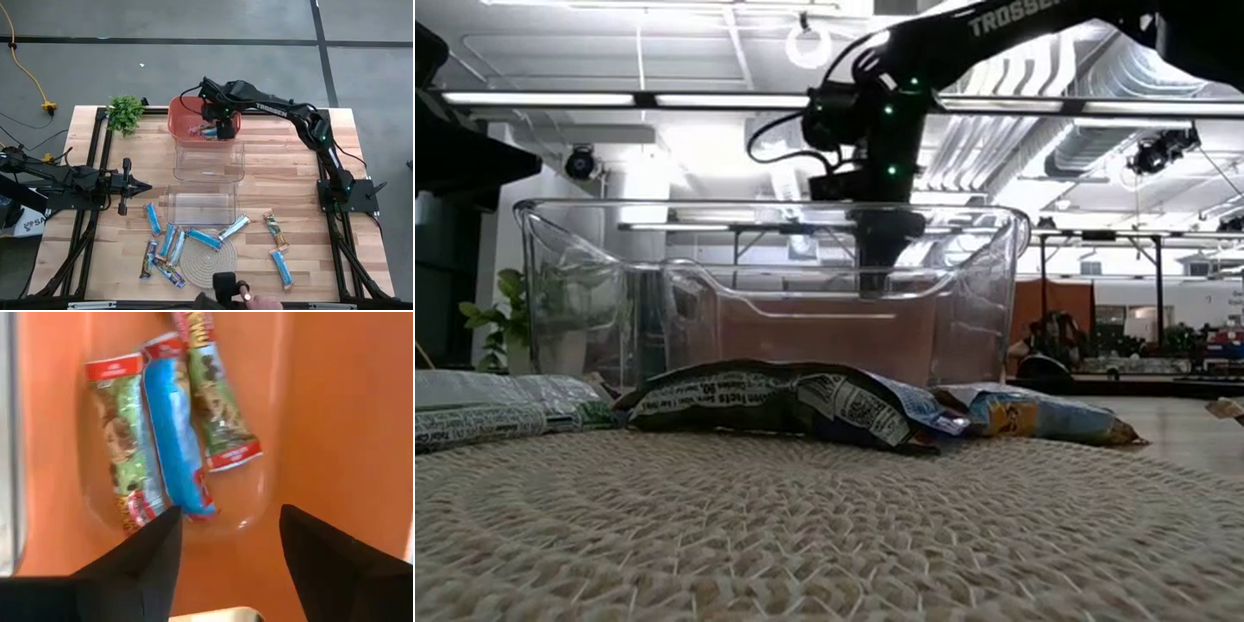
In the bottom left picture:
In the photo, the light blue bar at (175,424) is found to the left of the gripper.
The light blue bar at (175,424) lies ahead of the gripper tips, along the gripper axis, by 10 centimeters.
